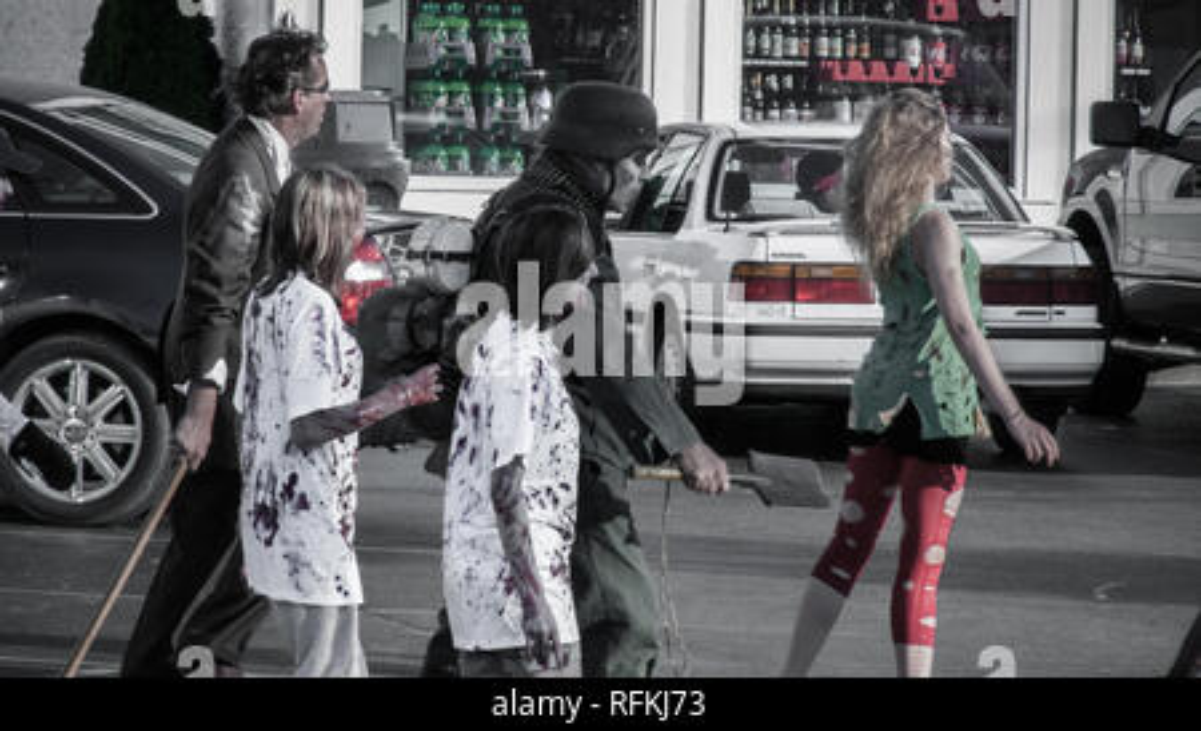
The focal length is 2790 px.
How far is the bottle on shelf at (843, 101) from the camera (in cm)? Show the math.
Edge pixels: (840, 84), (844, 122)
Physical span ≈ 30.0 cm
Span in the image = √((844 − 840)² + (122 − 84)²) = 38 px
Depth = focal length × physical span ÷ span in the image = 2790 × 30.0 ÷ 38 = 2202.6 cm
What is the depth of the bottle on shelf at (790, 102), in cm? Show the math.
Edge pixels: (785, 74), (790, 121)
Physical span ≈ 37.3 cm
Span in the image = √((790 − 785)² + (121 − 74)²) = 47 px
Depth = focal length × physical span ÷ span in the image = 2790 × 37.3 ÷ 47 = 2214.2 cm
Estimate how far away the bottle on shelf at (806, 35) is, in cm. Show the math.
Edge pixels: (806, 16), (805, 59)
Physical span ≈ 34.0 cm
Span in the image = √((806 − 805)² + (59 − 16)²) = 43 px
Depth = focal length × physical span ÷ span in the image = 2790 × 34.0 ÷ 43 = 2206.0 cm
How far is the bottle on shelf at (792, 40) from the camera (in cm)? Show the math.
Edge pixels: (792, 17), (793, 59)
Physical span ≈ 32.7 cm
Span in the image = √((793 − 792)² + (59 − 17)²) = 42 px
Depth = focal length × physical span ÷ span in the image = 2790 × 32.7 ÷ 42 = 2172.2 cm
